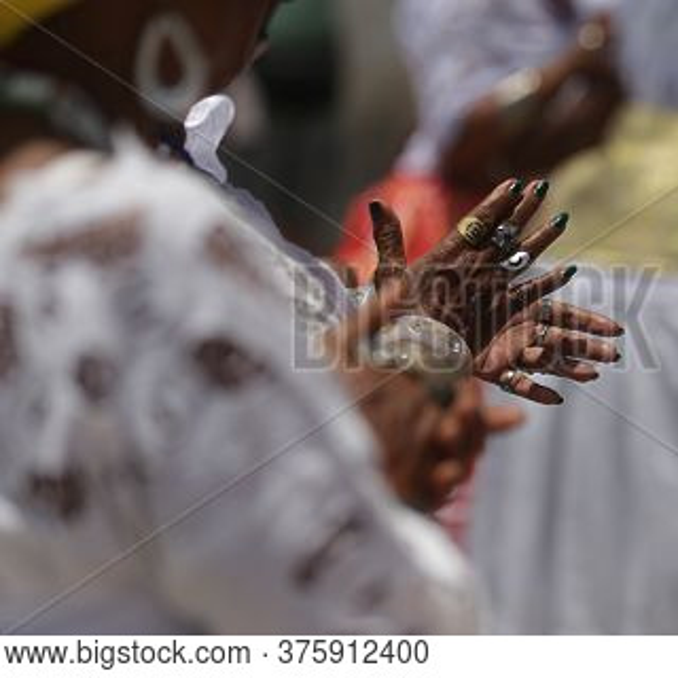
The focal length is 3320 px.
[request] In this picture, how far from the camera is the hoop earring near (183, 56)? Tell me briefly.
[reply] About 6.9 ft from the camera.
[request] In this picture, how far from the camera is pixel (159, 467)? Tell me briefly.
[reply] 7.2 ft from the camera.
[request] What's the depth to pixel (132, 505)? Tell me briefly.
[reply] About 7.2 ft.
